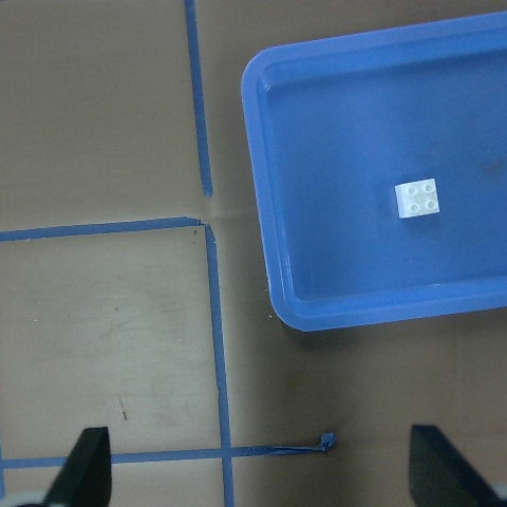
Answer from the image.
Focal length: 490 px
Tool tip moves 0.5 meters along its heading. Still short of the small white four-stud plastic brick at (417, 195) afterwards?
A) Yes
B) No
B
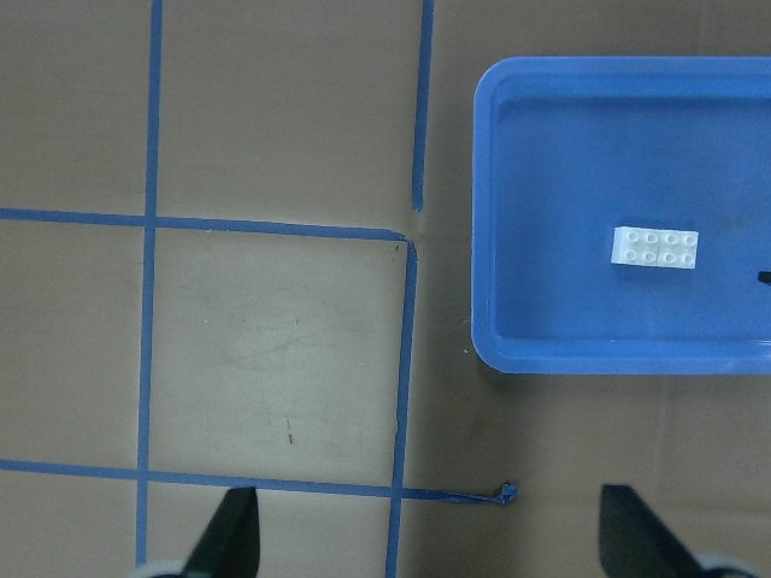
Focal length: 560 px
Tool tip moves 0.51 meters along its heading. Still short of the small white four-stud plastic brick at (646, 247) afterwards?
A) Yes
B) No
B
